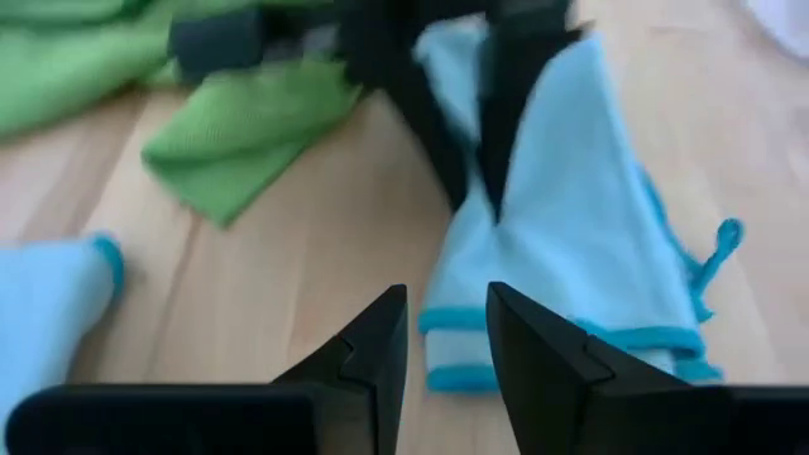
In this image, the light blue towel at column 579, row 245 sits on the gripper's right.
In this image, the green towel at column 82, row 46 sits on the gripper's left.
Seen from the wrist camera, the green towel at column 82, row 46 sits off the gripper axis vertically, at 7 cm up.
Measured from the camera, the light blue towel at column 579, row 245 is 17 cm away.
